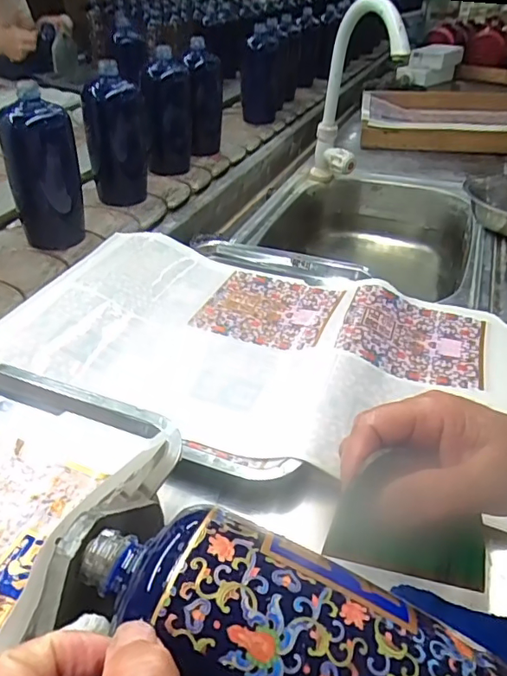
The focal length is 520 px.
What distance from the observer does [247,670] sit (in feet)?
0.597

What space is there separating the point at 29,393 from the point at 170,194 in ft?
1.629

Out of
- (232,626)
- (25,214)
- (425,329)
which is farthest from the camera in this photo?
(25,214)

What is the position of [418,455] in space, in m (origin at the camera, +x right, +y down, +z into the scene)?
(0.081, 0.058, 0.254)

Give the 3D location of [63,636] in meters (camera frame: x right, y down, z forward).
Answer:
(-0.068, 0.107, 0.185)

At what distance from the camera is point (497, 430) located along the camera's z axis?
0.839 ft

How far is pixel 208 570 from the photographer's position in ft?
0.649

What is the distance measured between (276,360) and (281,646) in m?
0.346

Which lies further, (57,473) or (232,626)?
(57,473)

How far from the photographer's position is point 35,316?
0.527 m

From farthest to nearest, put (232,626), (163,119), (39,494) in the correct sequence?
(163,119), (39,494), (232,626)

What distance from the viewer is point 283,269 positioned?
0.661 meters

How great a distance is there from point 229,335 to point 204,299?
0.289ft

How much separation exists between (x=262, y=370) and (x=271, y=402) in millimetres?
50

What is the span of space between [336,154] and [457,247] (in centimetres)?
26.8

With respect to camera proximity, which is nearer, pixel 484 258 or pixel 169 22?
pixel 484 258

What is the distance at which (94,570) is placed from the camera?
22.8cm

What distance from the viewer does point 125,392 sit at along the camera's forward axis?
480 millimetres

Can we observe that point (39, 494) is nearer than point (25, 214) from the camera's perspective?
Yes

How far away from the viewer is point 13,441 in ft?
1.257

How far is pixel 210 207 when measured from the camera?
806 millimetres

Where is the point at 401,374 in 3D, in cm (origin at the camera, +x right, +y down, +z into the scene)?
(14.2, 3.5, 49.7)

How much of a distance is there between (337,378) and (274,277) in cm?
21.8
